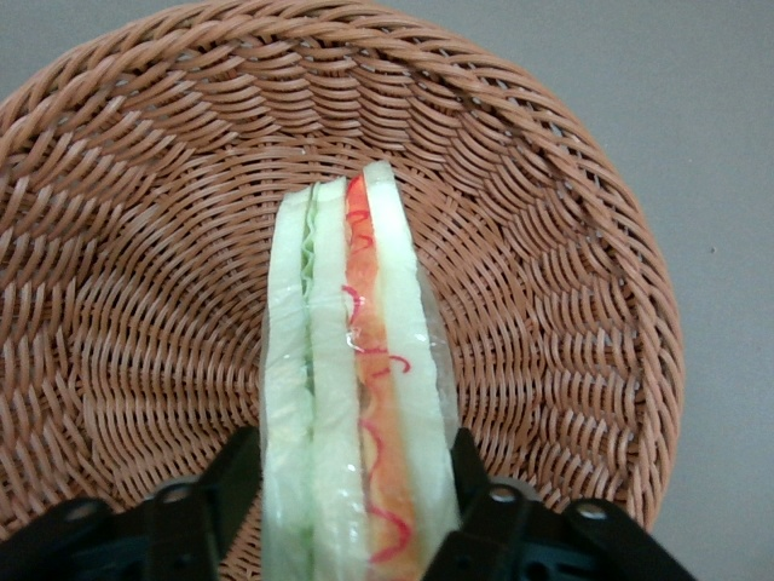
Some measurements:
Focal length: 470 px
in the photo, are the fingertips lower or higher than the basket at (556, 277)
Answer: lower
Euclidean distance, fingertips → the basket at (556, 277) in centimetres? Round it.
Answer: 11
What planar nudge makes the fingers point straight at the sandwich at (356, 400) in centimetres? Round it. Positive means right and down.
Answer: [+0, -3]
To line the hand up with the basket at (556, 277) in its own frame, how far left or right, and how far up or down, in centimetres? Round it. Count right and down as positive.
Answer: [+8, -5]
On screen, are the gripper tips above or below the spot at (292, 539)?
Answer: above
